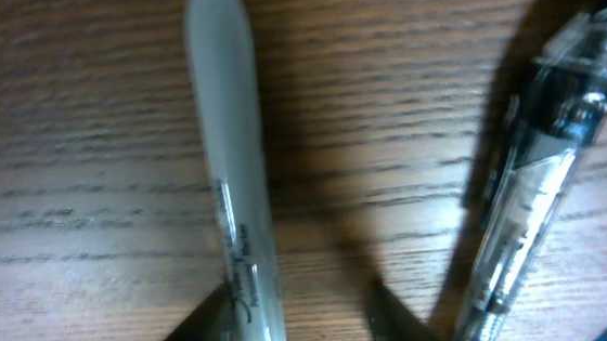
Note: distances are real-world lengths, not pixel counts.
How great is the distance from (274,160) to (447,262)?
52 mm

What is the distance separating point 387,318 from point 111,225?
0.070 meters

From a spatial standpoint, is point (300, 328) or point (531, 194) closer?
point (531, 194)

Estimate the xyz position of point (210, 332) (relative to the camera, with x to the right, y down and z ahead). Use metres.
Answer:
(-0.018, 0.032, 0.069)

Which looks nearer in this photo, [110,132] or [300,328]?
[110,132]

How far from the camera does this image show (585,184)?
80mm

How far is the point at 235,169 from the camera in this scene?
0.071 metres

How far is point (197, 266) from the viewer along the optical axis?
0.094 meters

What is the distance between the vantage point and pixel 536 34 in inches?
2.60

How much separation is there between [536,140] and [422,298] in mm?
52

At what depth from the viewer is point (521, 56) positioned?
6.8 cm

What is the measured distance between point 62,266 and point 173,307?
0.105 feet

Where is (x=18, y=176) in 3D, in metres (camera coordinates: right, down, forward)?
(-0.068, 0.002, 0.083)

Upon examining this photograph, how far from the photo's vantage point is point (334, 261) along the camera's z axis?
9.2cm

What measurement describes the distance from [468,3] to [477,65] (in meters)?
0.012

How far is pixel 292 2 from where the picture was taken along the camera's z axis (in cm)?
6.5

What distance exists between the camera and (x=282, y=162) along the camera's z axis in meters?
0.079

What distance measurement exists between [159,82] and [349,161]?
43 millimetres

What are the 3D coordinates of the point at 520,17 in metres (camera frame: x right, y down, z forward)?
(0.040, -0.028, 0.065)

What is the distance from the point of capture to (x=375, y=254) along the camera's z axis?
0.297 ft
